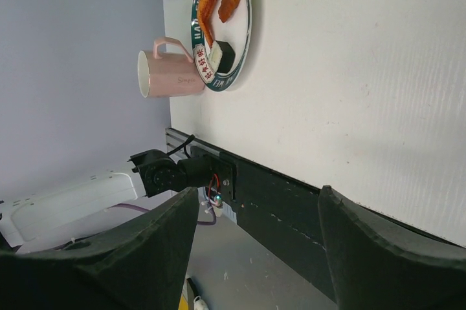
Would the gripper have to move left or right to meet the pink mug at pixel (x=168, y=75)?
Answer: Left.
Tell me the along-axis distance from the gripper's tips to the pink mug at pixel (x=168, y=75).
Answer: 33.7 cm.
